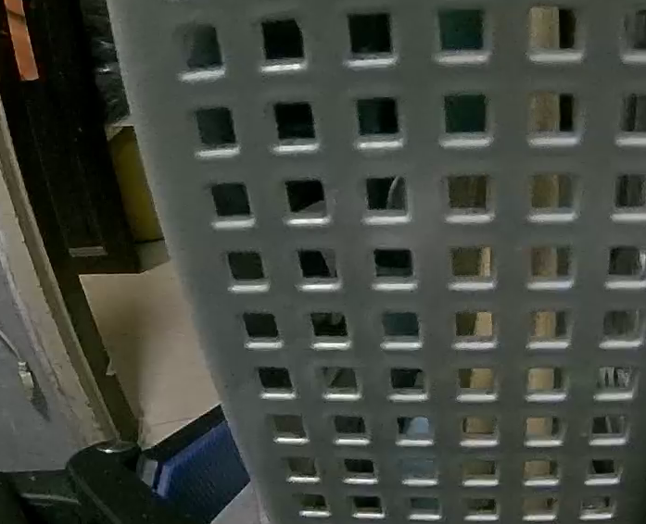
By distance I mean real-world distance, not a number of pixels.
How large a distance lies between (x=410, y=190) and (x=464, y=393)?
0.030m

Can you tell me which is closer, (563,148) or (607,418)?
(563,148)

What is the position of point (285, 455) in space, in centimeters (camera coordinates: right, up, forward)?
(-0.6, -2.9, 10.0)

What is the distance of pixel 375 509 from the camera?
10.5cm

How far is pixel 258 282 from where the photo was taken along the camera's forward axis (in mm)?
85

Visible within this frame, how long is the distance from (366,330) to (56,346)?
101.2 centimetres

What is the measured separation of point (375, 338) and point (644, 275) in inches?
1.32

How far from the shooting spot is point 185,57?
0.071 m

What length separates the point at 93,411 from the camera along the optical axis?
1075 millimetres

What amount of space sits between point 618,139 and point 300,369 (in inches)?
1.93

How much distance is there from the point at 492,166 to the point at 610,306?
23mm

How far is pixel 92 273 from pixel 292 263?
5.957ft

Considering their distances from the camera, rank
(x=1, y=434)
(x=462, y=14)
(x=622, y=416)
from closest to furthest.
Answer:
(x=462, y=14) < (x=622, y=416) < (x=1, y=434)

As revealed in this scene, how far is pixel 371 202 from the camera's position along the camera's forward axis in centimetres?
7.8

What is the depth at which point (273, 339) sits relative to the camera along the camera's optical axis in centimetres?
8.9

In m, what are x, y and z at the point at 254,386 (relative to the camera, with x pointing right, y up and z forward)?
(-0.010, -0.017, 0.093)

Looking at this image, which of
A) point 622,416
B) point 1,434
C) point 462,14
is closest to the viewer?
point 462,14

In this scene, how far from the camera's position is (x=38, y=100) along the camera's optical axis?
5.094ft

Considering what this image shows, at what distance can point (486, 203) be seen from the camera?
74 mm

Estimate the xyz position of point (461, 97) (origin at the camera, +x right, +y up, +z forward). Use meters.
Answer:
(0.014, 0.017, 0.068)

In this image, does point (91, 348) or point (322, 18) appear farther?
point (91, 348)

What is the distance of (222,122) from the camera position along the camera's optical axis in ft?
0.251

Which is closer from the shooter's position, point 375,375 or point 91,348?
point 375,375
